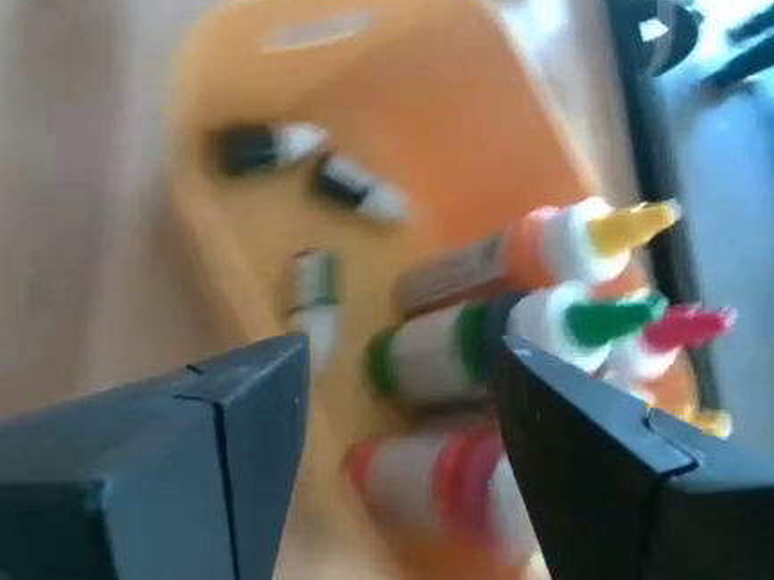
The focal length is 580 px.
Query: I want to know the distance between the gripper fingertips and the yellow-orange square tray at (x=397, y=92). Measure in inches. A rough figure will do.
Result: about 7 inches
